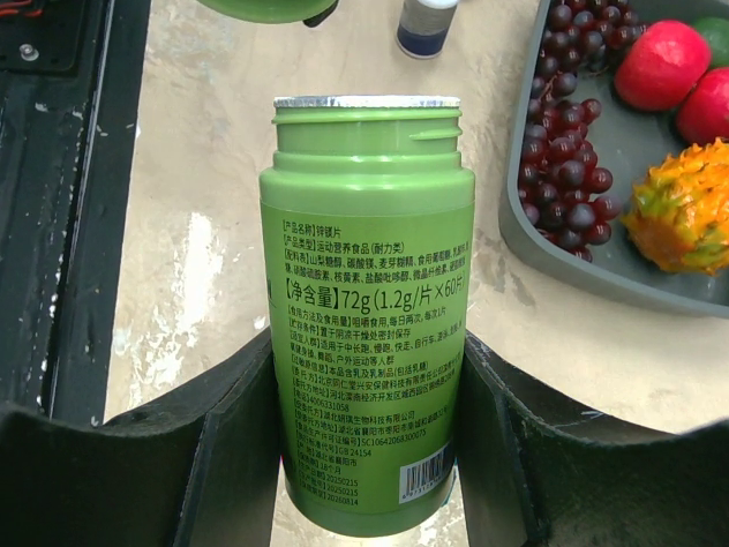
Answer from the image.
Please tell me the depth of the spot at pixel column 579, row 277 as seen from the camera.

Looks like 0.354 meters.

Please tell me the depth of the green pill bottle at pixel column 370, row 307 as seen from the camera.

Looks like 0.092 meters.

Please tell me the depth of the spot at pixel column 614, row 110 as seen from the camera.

Looks like 0.463 meters.

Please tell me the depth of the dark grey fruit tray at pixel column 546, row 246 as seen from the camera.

Looks like 0.334 meters.

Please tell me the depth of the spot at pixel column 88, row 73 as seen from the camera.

Looks like 0.405 meters.

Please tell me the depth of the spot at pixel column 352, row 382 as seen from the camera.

Looks like 0.097 meters.

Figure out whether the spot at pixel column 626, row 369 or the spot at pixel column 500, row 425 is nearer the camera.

The spot at pixel column 500, row 425 is closer to the camera.

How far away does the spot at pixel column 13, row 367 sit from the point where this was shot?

Depth: 0.319 meters.

